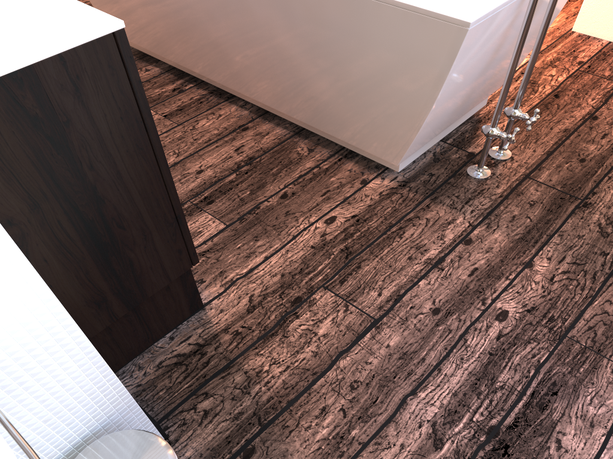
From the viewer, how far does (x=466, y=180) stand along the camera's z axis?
1.96m

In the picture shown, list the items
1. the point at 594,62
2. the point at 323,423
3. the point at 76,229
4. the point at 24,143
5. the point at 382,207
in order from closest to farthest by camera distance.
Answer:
the point at 24,143
the point at 76,229
the point at 323,423
the point at 382,207
the point at 594,62

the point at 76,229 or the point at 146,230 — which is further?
the point at 146,230

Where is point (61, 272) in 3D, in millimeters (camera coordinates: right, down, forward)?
(-499, 44, 1082)

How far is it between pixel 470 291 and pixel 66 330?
116cm

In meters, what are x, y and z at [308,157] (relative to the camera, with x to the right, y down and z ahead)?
(0.01, -0.37, 2.08)

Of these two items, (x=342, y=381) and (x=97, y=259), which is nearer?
(x=97, y=259)

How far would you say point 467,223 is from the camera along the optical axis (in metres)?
1.80

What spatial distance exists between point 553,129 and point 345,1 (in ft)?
3.65

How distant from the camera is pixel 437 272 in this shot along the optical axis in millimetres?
1656

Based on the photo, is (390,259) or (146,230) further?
(390,259)

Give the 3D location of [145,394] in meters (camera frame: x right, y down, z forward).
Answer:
(-0.43, 0.38, 1.41)

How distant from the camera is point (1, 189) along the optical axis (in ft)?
2.90

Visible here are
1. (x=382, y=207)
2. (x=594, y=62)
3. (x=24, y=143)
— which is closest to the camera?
(x=24, y=143)

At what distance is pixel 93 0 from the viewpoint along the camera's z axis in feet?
8.39

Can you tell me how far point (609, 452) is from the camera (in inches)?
50.3

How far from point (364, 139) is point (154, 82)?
119 cm

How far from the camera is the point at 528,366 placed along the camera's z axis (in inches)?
56.3

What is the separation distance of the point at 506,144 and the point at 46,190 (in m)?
1.45

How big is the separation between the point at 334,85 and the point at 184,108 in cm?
84

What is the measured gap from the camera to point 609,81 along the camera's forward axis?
2415 millimetres

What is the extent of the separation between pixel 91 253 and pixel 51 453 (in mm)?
395

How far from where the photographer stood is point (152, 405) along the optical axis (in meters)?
1.38
